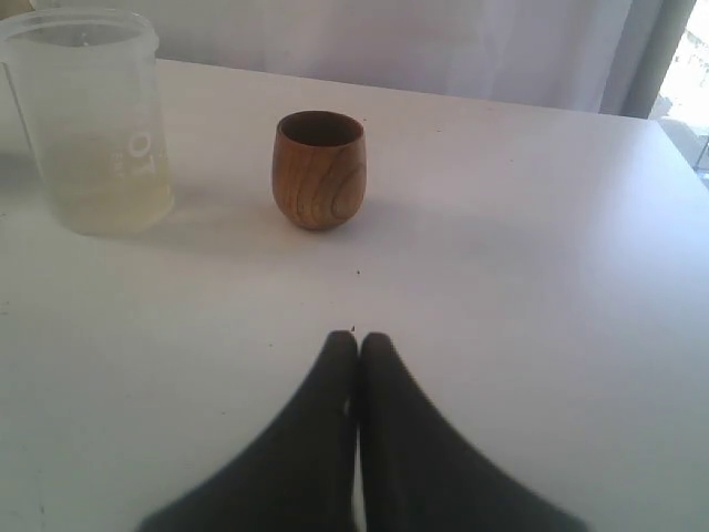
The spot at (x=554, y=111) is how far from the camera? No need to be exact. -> 71cm
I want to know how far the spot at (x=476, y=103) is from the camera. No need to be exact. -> 71cm
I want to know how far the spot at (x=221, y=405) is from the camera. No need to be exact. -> 30cm
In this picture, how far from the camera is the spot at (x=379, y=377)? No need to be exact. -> 10cm
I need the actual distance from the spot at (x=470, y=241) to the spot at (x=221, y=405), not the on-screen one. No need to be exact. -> 24cm
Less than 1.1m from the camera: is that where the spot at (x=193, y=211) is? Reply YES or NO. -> YES
